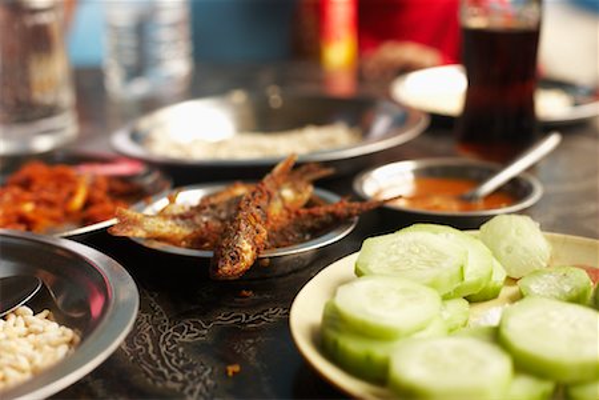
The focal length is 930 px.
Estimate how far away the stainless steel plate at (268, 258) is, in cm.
54.6
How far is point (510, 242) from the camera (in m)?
0.52
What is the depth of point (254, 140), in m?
0.82
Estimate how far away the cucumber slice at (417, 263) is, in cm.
46.8
